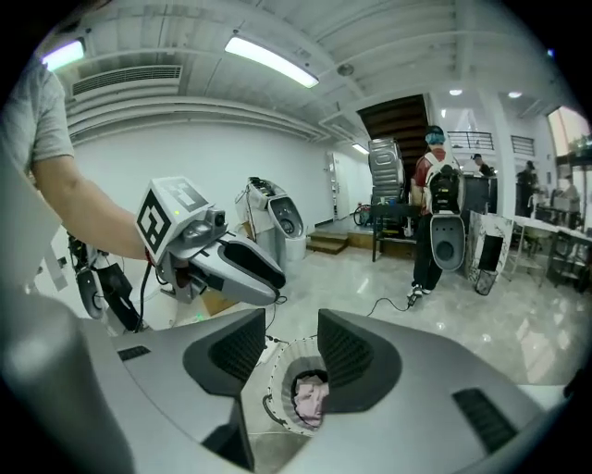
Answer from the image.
**Which is nearer to us in this shot, the surface at <351, 222> or the round basket @ <280, 368>?**
The round basket @ <280, 368>

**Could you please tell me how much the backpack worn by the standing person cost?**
I can't tell what the backpack cost from the photo.

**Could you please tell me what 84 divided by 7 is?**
84 divided by 7 is 12.

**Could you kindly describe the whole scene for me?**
This is a wide, fisheye view of a bright indoor space with white walls, a shiny floor and ceiling lights. A gripper's dark, ridged jaws are in the foreground, and on the left an arm reaches toward a device with black-and-white square markers. Several people are farther back on the right, near tables and equipment.

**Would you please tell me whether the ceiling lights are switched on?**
Yes, they are on.

